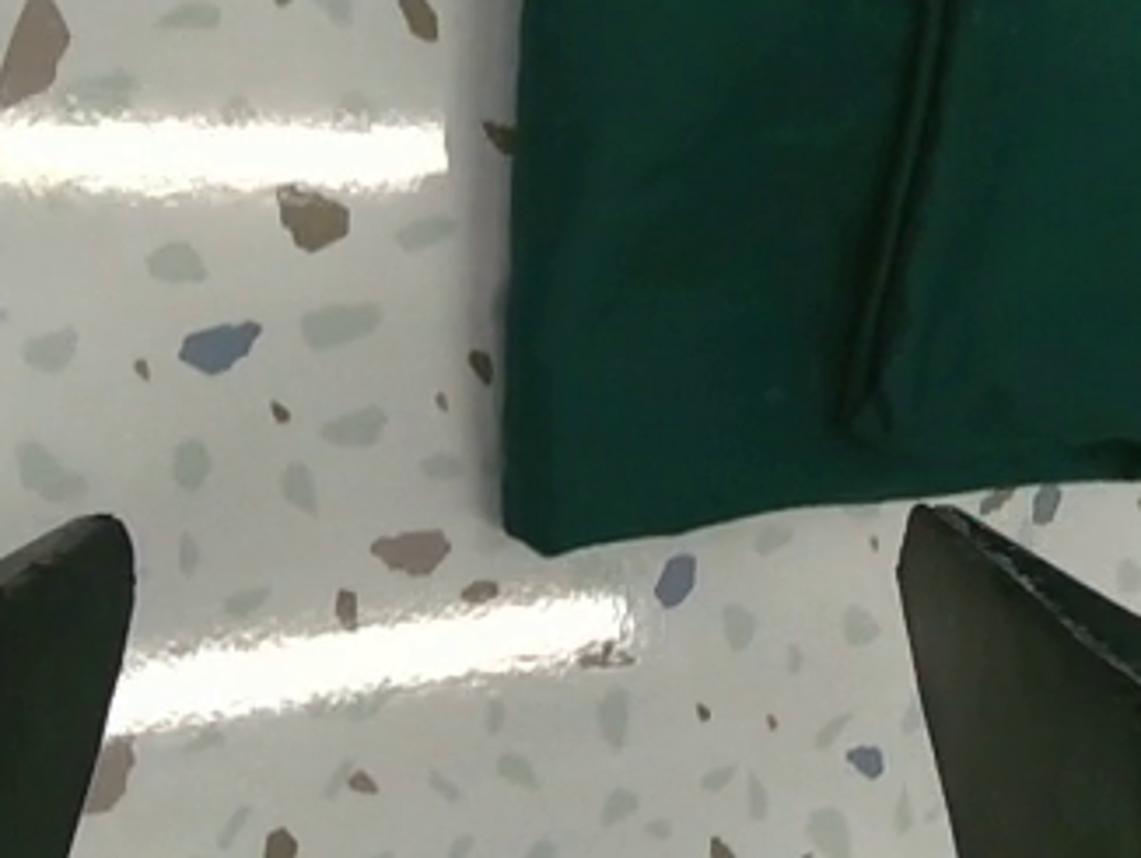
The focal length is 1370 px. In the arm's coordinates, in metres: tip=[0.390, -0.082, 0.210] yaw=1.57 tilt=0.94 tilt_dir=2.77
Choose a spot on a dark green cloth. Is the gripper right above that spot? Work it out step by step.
Dark green cloth: at (887, 218)
Going straight down, the gripper lands at: (177, 408)
Error right in the image ≈ 0.186 m
Error up in the image ≈ 0.049 m
Image right, in the arm's axes = (cos(yaw), sin(yaw)) = (cos(1.57), sin(1.57)) = (0.001, 1.000)
Image up, in the arm's axes = (-sin(yaw), cos(yaw)) = (-1.000, 0.001)
Move = error right · image right + error up · image up = 0.186 · (0.001, 1.000) + 0.049 · (-1.000, 0.001) = (-0.049, 0.186) m
New position = tip + move = (0.390, -0.082) + (-0.049, 0.186) = (0.341, 0.104) m
Length of the move = √((-0.049)² + 0.186²) = 0.192 m
Lined up (within 0.02 m)? 0.192 ≥ 0.02, so no
